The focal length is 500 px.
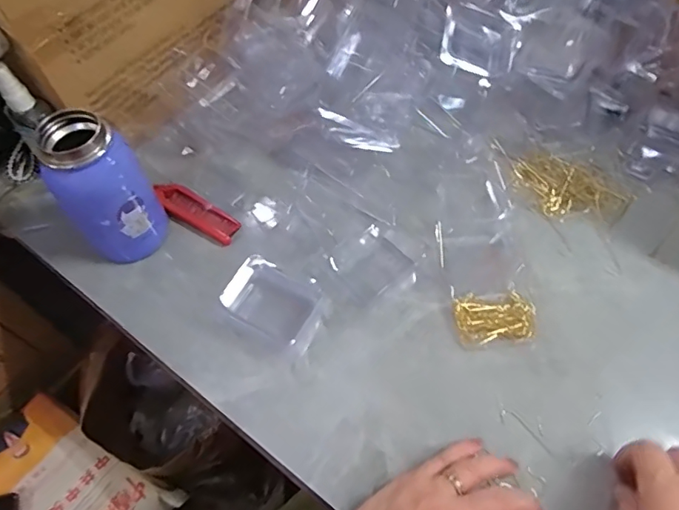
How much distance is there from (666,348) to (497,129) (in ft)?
0.916

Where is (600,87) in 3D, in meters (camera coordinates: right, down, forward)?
(0.301, -0.193, 0.566)

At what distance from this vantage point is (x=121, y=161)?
0.424 metres

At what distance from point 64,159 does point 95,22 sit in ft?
0.575

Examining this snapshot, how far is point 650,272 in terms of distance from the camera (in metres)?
0.475

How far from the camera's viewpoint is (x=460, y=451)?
0.379 metres

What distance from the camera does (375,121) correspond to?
0.540 metres

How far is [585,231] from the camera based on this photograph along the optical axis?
1.649 ft

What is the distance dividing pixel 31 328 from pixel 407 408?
0.555 meters

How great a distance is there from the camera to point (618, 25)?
1.806 feet

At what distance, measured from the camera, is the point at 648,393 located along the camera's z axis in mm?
414

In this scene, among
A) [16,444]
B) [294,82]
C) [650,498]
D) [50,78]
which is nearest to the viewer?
[650,498]

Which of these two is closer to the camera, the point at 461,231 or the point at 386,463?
the point at 386,463

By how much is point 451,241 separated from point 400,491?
244mm

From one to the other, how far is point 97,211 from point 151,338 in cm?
12.4

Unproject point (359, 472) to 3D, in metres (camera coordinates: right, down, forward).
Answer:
(0.016, 0.170, 0.389)

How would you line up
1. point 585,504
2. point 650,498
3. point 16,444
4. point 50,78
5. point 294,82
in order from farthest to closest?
1. point 16,444
2. point 294,82
3. point 50,78
4. point 585,504
5. point 650,498

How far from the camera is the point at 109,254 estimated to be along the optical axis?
1.566 ft

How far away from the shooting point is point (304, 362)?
440 mm

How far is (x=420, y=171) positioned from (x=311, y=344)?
0.225 m

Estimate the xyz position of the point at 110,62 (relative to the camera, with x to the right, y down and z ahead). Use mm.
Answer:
(-235, -198, 517)

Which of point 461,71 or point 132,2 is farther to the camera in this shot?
point 461,71

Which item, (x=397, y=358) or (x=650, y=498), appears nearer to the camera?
(x=650, y=498)
